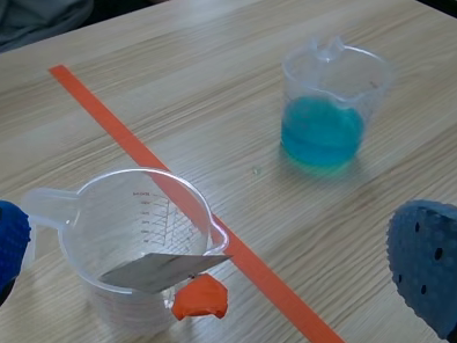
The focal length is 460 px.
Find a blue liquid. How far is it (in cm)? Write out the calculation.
Location: (322, 133)
Edges: (283, 128), (362, 134)
Span in the image = sqrt((362 - 283)**2 + (134 - 128)**2) = 79 px
Physical span ~ 7.1 cm
Distance from the camera = focal length * physical span / span in the image = 460 * 7.1 / 79 = 41.3 cm
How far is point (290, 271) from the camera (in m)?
0.36
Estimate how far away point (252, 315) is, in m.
0.34
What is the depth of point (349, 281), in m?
0.36
